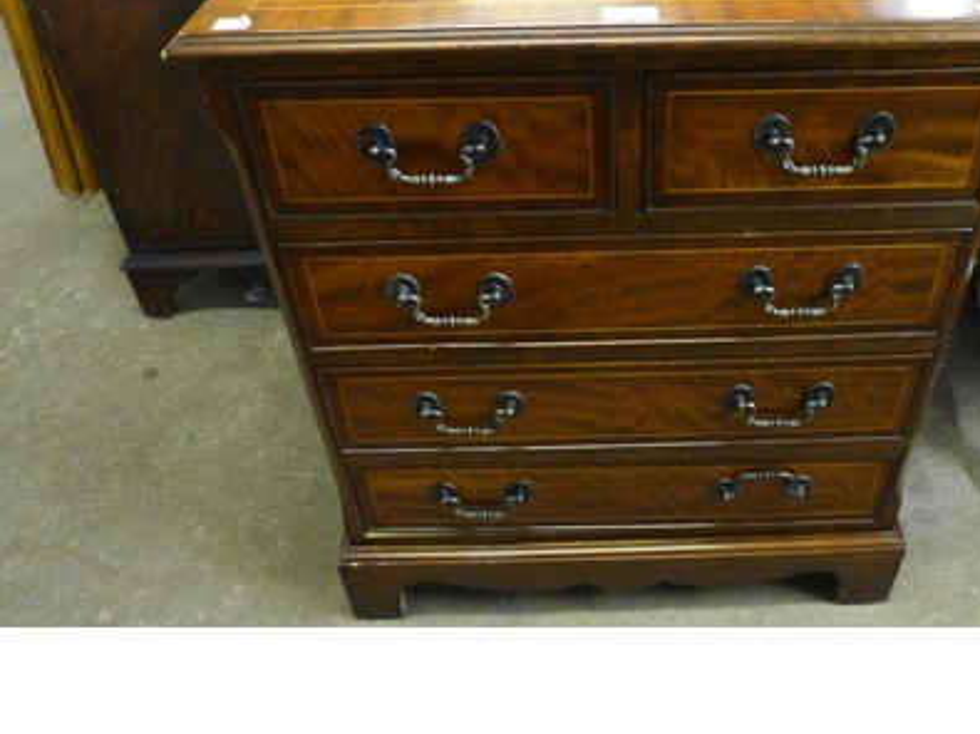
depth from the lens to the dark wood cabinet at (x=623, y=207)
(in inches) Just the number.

32.5

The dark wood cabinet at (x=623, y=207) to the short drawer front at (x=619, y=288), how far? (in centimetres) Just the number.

7.7

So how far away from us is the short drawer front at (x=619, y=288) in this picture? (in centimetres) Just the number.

87.3

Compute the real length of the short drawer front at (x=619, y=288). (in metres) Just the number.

0.488

